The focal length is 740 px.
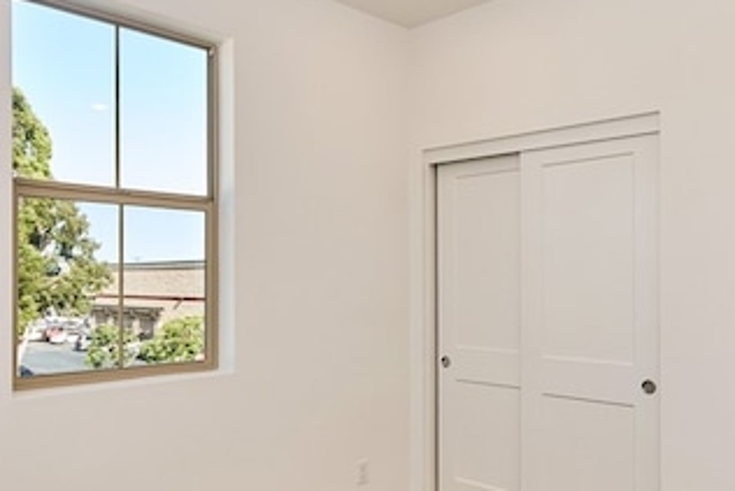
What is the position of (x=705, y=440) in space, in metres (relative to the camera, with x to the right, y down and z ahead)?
(1.36, 0.79, 2.85)

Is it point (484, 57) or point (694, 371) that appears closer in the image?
point (694, 371)

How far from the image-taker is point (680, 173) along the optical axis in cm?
302

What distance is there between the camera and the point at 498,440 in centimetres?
384

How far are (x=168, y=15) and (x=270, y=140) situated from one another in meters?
0.68

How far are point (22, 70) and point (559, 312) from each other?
2483 millimetres

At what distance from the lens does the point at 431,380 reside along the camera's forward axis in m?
4.15

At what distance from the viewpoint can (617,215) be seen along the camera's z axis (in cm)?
333

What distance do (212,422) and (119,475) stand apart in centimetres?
47

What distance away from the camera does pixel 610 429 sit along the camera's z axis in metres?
3.29

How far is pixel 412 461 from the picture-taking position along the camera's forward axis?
4.13 meters

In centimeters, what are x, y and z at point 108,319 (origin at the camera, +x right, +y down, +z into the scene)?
(-106, 32, 310)

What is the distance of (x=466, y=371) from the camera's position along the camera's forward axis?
4.03m

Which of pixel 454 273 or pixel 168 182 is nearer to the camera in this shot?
pixel 168 182

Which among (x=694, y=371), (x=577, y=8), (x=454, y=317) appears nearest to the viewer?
(x=694, y=371)

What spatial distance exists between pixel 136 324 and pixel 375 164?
1567 mm

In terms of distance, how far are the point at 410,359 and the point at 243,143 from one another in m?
1.53

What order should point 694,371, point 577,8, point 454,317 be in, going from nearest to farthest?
point 694,371 < point 577,8 < point 454,317

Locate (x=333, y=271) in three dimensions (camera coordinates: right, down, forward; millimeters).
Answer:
(-167, 142, 3830)

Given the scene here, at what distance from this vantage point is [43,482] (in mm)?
2723

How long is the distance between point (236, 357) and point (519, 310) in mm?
1443

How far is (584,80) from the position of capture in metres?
3.42

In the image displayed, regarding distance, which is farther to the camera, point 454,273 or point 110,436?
point 454,273
